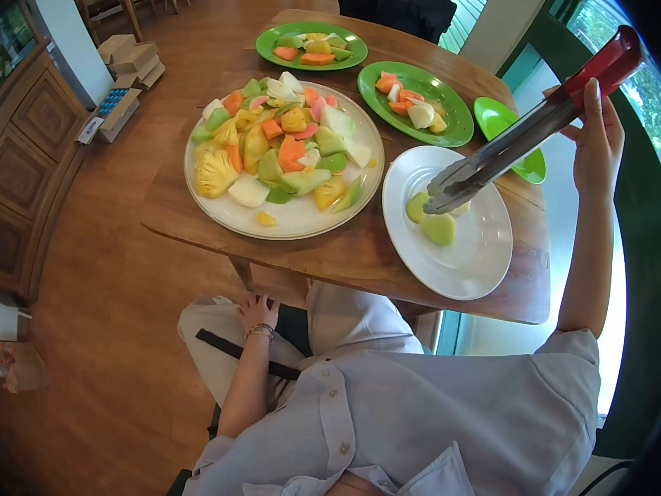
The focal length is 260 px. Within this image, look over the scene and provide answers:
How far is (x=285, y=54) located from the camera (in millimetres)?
365

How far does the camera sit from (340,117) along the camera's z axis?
30.1cm

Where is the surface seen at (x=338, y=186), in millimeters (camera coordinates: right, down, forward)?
(10, -74, 299)

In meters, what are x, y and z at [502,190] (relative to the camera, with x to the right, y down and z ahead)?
(0.313, -0.102, 0.375)

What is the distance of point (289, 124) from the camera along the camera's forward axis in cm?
27.5

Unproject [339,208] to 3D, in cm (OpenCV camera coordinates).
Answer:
(1.1, -4.5, 29.4)

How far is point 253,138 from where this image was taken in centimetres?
28.0

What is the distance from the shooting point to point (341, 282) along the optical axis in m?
0.289

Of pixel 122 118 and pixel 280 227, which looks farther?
pixel 122 118

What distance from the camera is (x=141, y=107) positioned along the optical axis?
1257 millimetres

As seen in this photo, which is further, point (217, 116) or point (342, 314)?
point (342, 314)

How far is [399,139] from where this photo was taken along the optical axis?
362 millimetres

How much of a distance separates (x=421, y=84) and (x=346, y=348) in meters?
0.510

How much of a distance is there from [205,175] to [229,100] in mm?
139

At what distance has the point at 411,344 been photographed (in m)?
0.455

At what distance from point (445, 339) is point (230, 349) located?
722mm

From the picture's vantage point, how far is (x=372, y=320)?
47.3cm

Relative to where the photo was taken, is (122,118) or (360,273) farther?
(122,118)

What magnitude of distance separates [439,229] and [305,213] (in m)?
0.169

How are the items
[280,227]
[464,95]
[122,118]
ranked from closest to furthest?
[280,227], [464,95], [122,118]

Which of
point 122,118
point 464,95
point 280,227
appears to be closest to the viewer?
point 280,227

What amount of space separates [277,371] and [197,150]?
38.5 centimetres

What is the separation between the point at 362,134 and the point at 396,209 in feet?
0.405
